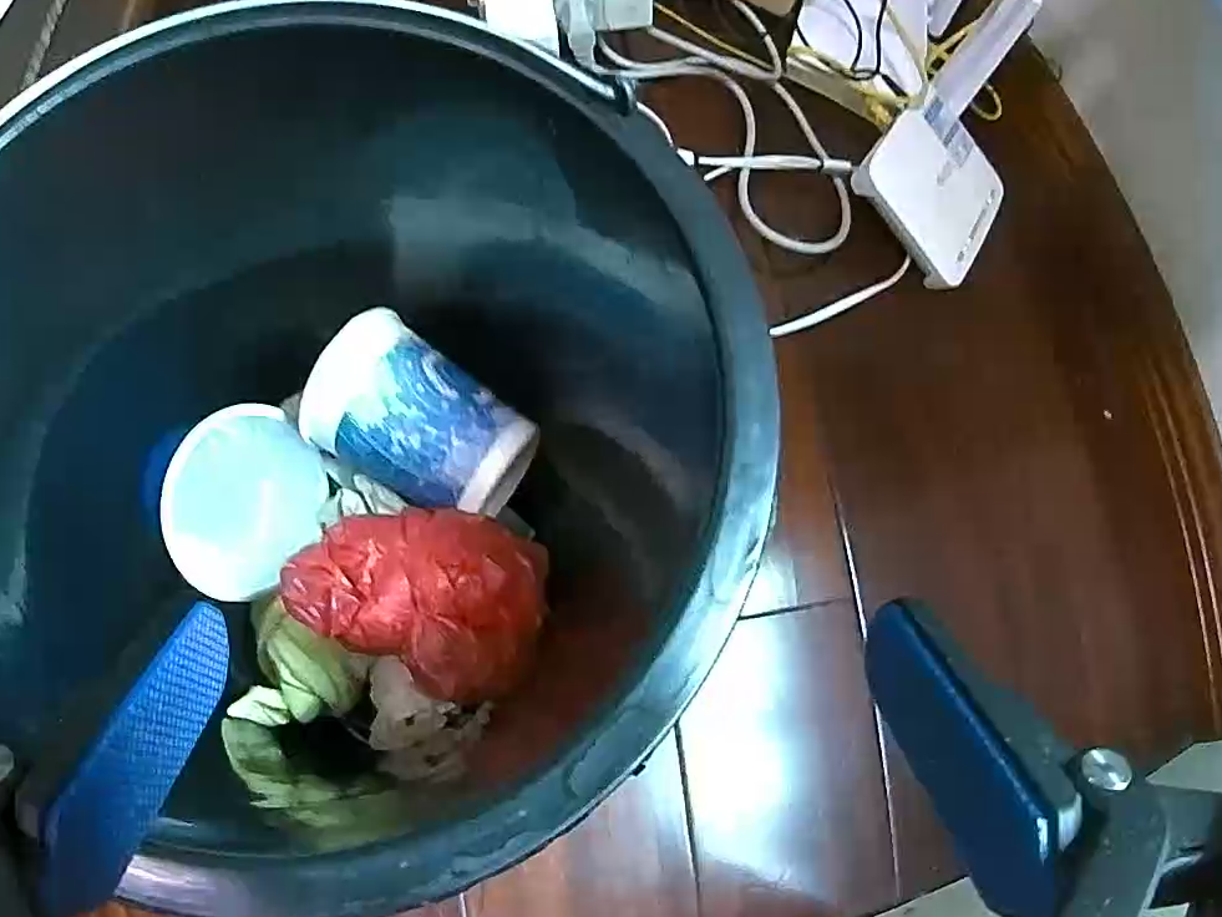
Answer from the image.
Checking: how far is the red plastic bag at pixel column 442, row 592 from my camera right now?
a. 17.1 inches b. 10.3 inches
b
